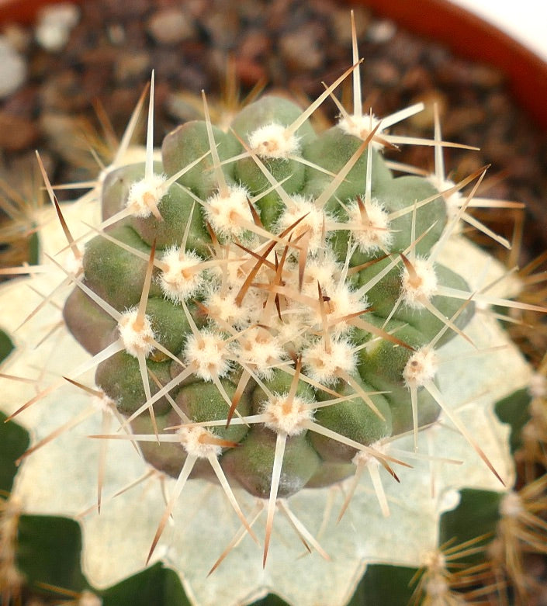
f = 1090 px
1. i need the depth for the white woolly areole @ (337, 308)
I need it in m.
Maybe 0.083 m.
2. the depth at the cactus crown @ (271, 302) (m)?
0.080 m.
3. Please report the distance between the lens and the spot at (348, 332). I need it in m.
I'd estimate 0.084 m.
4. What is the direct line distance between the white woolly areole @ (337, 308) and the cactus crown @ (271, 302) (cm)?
Estimated: 0.5 cm.
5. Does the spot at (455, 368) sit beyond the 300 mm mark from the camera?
no
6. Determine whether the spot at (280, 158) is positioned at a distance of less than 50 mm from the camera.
no
